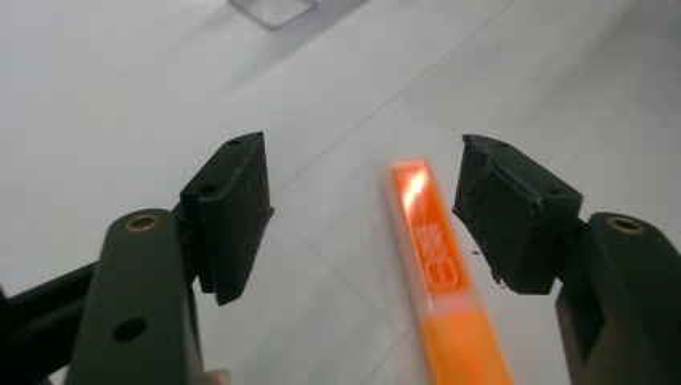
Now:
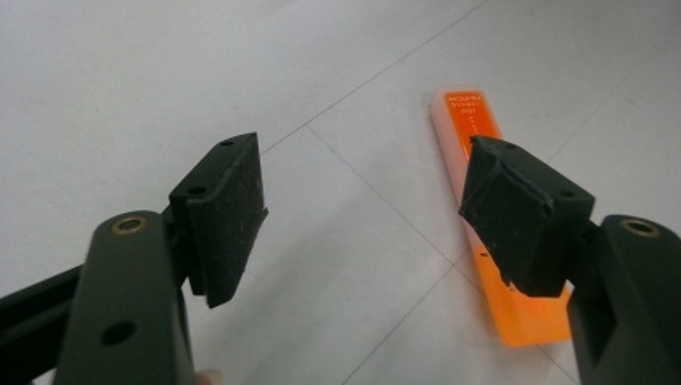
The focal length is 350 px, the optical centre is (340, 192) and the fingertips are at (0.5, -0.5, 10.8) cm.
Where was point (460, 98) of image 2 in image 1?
[405, 171]
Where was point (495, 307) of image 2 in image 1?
[436, 372]
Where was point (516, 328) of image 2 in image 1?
out of view
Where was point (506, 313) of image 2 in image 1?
[443, 377]
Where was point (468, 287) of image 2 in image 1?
[415, 360]
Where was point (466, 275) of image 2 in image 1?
[413, 347]
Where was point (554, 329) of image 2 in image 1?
out of view
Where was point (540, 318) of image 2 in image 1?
out of view
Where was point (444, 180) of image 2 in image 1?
[393, 249]
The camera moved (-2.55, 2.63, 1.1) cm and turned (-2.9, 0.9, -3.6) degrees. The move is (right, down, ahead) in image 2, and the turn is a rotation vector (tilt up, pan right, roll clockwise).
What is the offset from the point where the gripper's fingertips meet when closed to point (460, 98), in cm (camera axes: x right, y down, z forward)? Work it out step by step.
Same point in image 1: (405, 171)
Lens distortion: small
With the camera's turn undone = (405, 171) rotated by (2.9, -0.9, 3.6) degrees = (401, 157)
Shift in x = 401 − 460 = -59 px
Pixels from centre = 401 − 340 = 61 px
Depth = (focal length × move right − pixels from centre × move ahead) / shift = (350 × (-2.55) − 61 × 1.1) / (-59) = (-892.5 − 67.1) / (-59) = -959.6 / (-59) = 16.3 cm
Right of the camera = (x − centre x) × depth / focal length = (460 − 340) × 16.3 / 350 = 5.6 cm
Down from the camera = (y − centre y) × depth / focal length = (98 − 192) × 16.3 / 350 = -4.4 cm
From the fingertips = (right, down, depth) − fingertips = (5.6, -4.4, 16.3) − (0.5, -0.5, 10.8) = (5.1, -3.9, 5.5) cm
Between the fingers? no
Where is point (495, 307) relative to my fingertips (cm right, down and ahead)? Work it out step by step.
Same point in image 1: (436, 372)
Lens distortion: small
With the camera's turn undone = (436, 372) rotated by (2.9, -0.9, 3.6) degrees = (417, 355)
Shift in x = 417 − 495 = -78 px
Pixels from centre = 417 − 340 = 77 px
Depth = (focal length × move right − pixels from centre × move ahead) / shift = (350 × (-2.55) − 77 × 1.1) / (-78) = (-892.5 − 84.7) / (-78) = -977.2 / (-78) = 12.5 cm
Right of the camera = (x − centre x) × depth / focal length = (495 − 340) × 12.5 / 350 = 5.5 cm
Down from the camera = (y − centre y) × depth / focal length = (307 − 192) × 12.5 / 350 = 4.1 cm
From the fingertips = (right, down, depth) − fingertips = (5.5, 4.1, 12.5) − (0.5, -0.5, 10.8) = (5.0, 4.6, 1.7) cm
Between the fingers? no
